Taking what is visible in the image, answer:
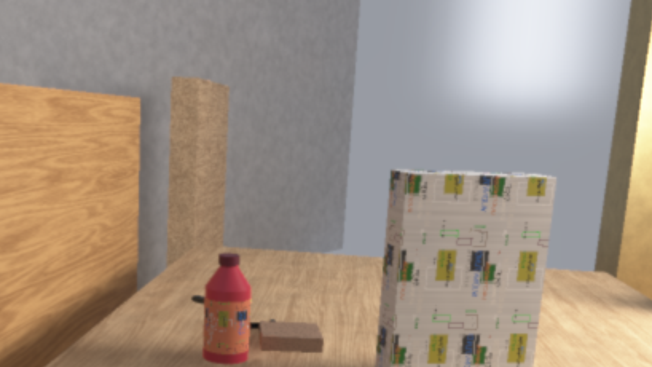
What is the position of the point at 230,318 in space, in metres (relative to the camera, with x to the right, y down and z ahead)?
(-0.131, 0.186, 1.010)

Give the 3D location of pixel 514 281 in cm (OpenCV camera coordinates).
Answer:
(24.0, 12.9, 99.8)

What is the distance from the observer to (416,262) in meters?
0.960

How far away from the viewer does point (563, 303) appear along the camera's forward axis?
5.069 feet

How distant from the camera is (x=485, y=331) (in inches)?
39.18

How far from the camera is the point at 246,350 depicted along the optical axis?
103.5 cm

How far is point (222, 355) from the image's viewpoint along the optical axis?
1.013 metres

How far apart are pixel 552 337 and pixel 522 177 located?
16.52 inches

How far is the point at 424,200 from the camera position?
3.133 ft

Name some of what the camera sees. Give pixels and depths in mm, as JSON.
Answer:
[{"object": "box", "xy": [463, 278], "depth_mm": 979}, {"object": "bottle", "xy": [227, 313], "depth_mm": 1008}]

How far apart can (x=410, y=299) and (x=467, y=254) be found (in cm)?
9.2

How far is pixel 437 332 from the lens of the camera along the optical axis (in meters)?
0.978

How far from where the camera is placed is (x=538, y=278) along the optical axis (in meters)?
1.007
